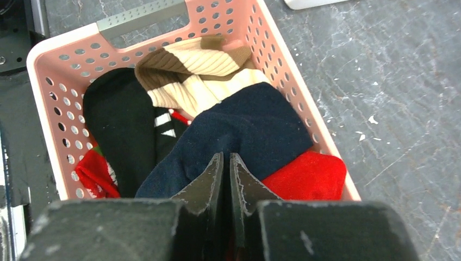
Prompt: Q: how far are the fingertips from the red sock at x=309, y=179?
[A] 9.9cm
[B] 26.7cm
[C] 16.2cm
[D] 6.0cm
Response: D

